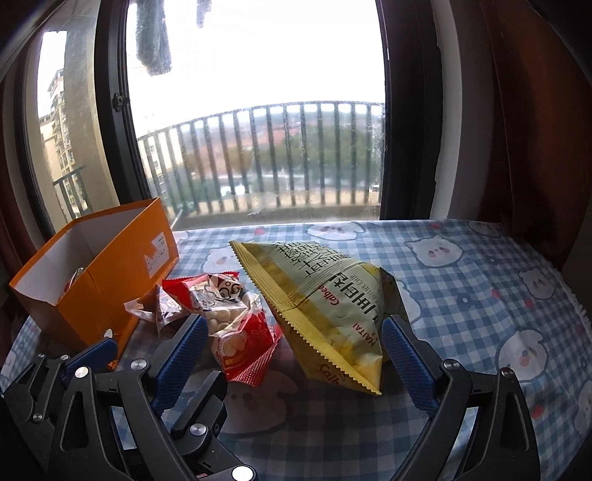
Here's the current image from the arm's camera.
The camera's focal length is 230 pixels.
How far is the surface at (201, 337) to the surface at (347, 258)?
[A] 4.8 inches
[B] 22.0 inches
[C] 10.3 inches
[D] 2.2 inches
A
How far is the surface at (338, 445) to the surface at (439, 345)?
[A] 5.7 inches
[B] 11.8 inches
A
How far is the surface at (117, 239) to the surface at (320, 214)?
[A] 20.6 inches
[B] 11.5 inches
A
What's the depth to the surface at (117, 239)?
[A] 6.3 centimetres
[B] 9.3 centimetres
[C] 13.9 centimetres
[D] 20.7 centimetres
D
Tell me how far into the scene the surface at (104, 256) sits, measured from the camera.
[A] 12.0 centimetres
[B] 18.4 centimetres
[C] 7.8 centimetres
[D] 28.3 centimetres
B
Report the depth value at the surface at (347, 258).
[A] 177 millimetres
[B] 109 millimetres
A
